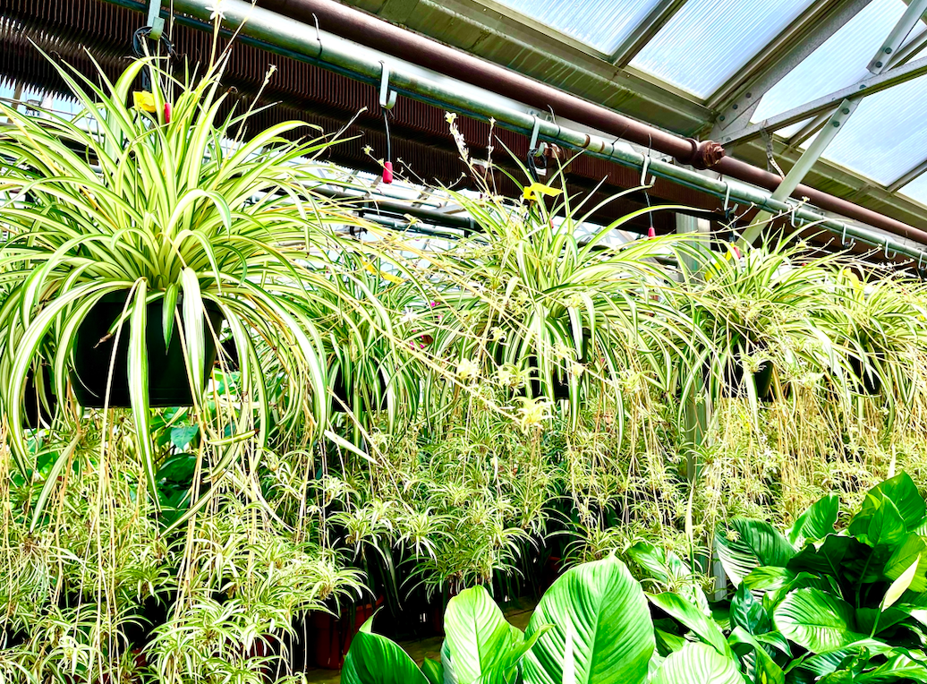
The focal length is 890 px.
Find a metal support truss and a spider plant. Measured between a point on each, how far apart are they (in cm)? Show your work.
Metal support truss: pixel (802, 166), depth ≈ 427.6 cm
Spider plant: pixel (557, 300), depth ≈ 189.8 cm
Gap in the image plane ≈ 161.3 cm
Depth gap = 427.6 - 189.8 = 237.8 cm
Straight-line distance = sqrt(gap in the image plane^2 + depth gap^2) = sqrt(161.3^2 + 237.8^2) = 287.3 cm
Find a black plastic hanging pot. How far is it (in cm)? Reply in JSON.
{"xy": [159, 355], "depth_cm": 139.9}
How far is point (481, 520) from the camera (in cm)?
192.8
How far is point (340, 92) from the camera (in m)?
2.848
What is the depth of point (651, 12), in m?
5.058
